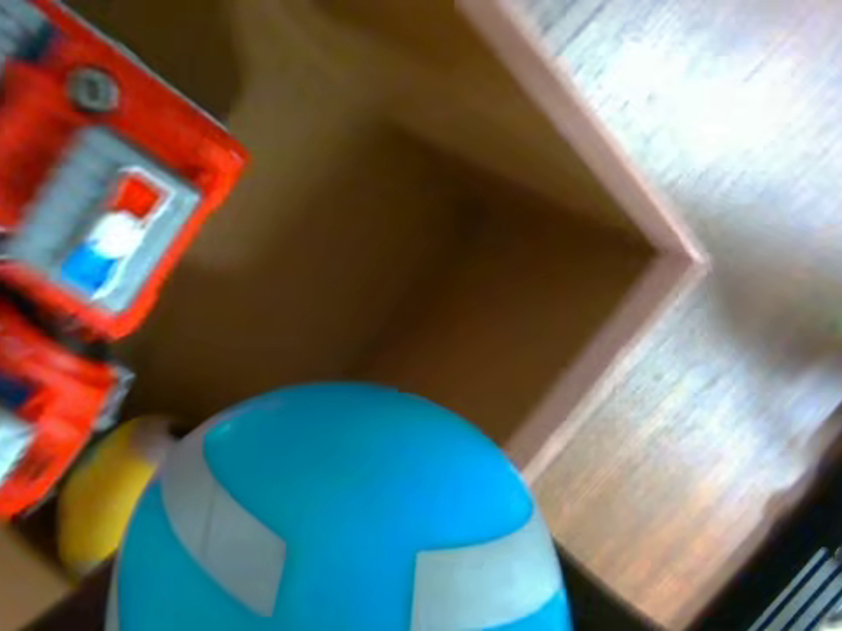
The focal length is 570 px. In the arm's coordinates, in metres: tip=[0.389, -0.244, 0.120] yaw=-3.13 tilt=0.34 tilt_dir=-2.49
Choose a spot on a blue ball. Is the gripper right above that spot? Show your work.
Blue ball: pixel (335, 510)
Spot straight below the gripper: (250, 326)
Gap right in the image ≈ -0.007 m (as if seen from straight overhead; perspective puts the point's pixel right of the landing spot)
Gap up in the image ≈ 0.017 m (as if seen from straight overhead; perspective puts the point's pixel below the landing spot)
Image right, in the arm's axes = (cos(yaw), sin(yaw)) = (cos(-3.13), sin(-3.13)) = (-1.000, -0.012)
Image up, in the arm's axes = (-sin(yaw), cos(yaw)) = (0.012, -1.000)
Move = gap right · image right + gap up · image up = -0.007 · (-1.000, -0.012) + 0.017 · (0.012, -1.000) = (0.007, -0.017) m
New position = tip + move = (0.389, -0.244) + (0.007, -0.017) = (0.396, -0.261) m
Length of the move = √(0.007² + (-0.017)²) = 0.018 m
Lined up (within 0.02 m)? 0.018 < 0.02, so yes
